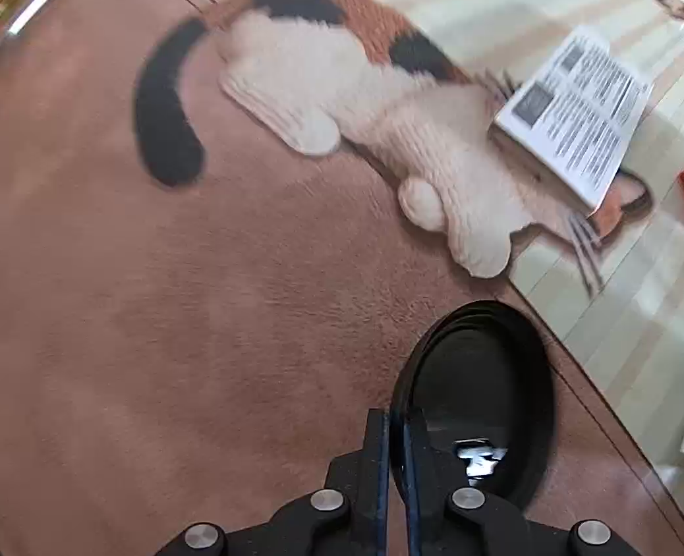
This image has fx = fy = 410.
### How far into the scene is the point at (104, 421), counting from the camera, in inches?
6.8 in

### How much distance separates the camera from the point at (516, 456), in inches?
5.6 in

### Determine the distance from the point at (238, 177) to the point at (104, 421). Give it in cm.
14.2 cm

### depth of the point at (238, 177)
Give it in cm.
20.1 cm

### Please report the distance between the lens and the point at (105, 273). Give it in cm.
18.7 cm

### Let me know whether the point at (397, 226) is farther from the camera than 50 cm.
No

